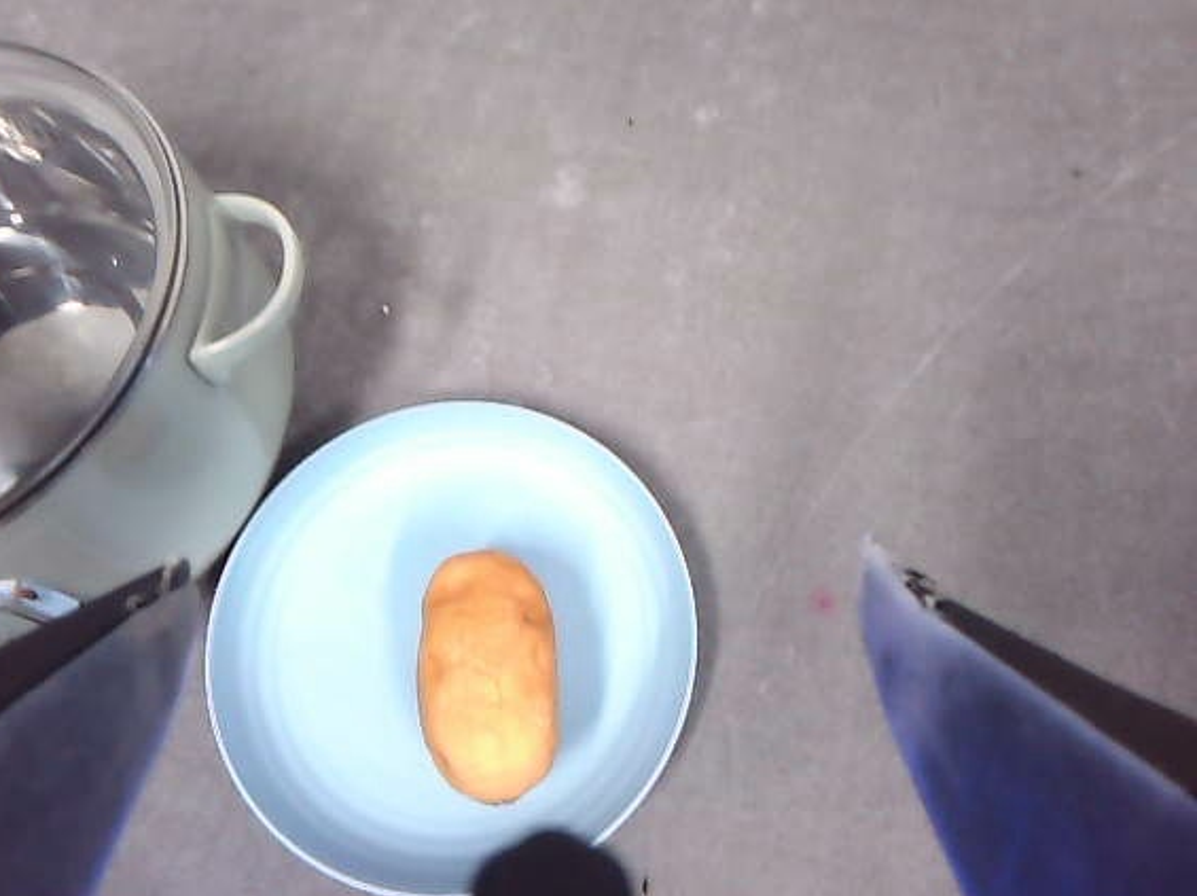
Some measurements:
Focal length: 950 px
Query: On a crowded shelf, which would be harder to squeeze into a gap, the potato or the plate at (x=331, y=619)?
Result: the plate
Query: The left gripper takes the potato and the right gripper takes the plate at (x=331, y=619), both held across their width. Which gripper is closed further, right arm or left arm?
Result: left arm
